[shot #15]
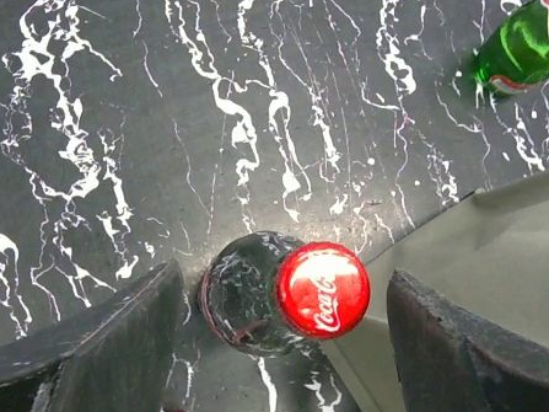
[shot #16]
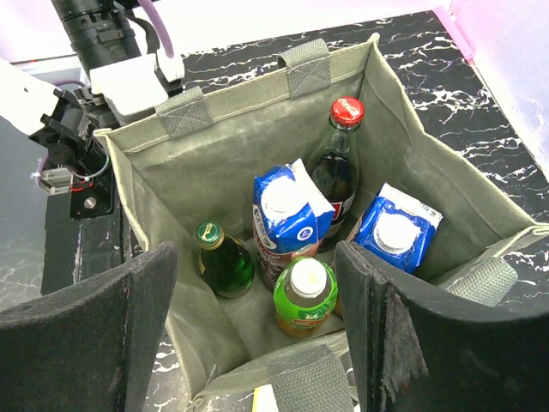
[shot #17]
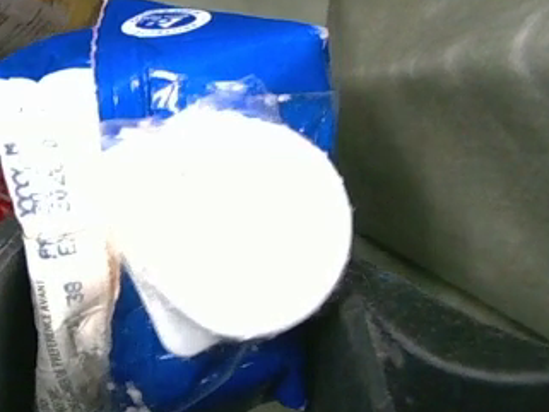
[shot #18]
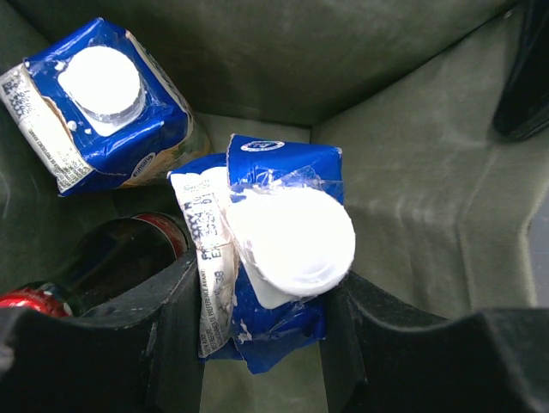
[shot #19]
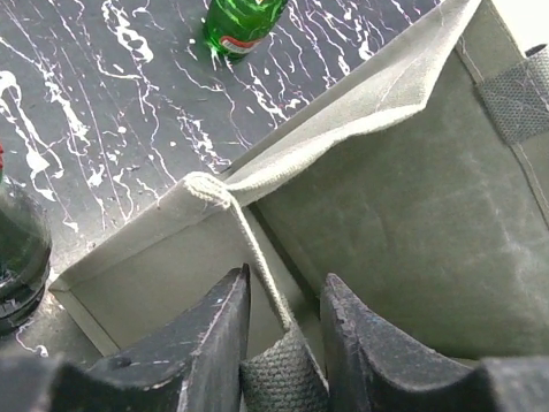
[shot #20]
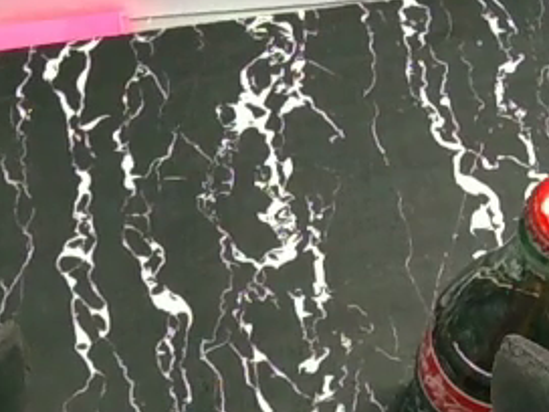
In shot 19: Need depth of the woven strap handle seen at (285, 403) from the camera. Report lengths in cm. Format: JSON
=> {"estimate_cm": 12.3}
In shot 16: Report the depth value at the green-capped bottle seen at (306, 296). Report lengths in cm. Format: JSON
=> {"estimate_cm": 28.3}
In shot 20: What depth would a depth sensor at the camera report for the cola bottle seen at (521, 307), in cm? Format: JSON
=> {"estimate_cm": 26.6}
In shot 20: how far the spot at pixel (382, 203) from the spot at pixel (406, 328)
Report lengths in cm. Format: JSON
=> {"estimate_cm": 9.1}
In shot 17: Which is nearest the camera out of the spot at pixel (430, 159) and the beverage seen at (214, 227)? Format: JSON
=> {"estimate": "beverage seen at (214, 227)"}
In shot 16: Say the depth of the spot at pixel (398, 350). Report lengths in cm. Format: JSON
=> {"estimate_cm": 7.9}
